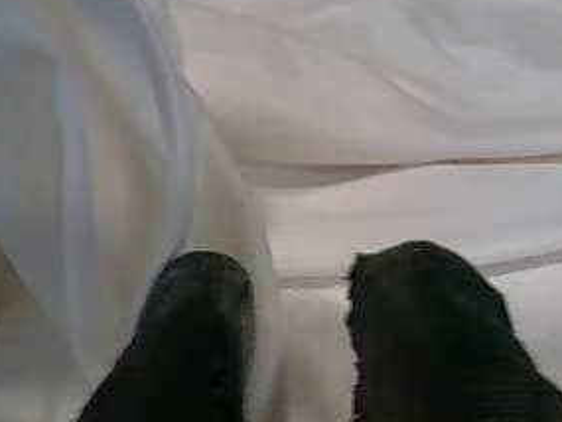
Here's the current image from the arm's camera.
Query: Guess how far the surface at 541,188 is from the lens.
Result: Its depth is about 225 mm.
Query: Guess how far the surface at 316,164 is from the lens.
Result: Its depth is about 218 mm.
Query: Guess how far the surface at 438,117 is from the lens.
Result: Its depth is about 242 mm.
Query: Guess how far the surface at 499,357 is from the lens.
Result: Its depth is about 74 mm.
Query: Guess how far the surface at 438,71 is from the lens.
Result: Its depth is about 269 mm.
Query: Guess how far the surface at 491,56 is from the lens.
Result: Its depth is about 285 mm.
